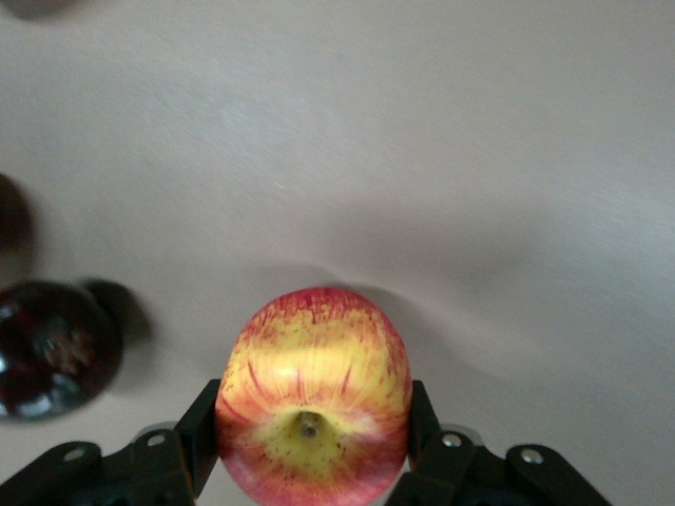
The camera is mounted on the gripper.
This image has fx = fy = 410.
The apple at (x=313, y=394) lies at roughly 0.12 m from the camera.
When the spot at pixel (x=25, y=36) and the spot at pixel (x=344, y=406) are compared by camera distance, the farther is the spot at pixel (x=25, y=36).
Relative to the camera, the spot at pixel (x=301, y=176) sits at a depth of 0.18 m.
Between the spot at pixel (x=401, y=420) and the spot at pixel (x=277, y=121), the more distant from the lens is the spot at pixel (x=277, y=121).
Looking through the camera, the spot at pixel (x=396, y=193) is about 0.17 m away.
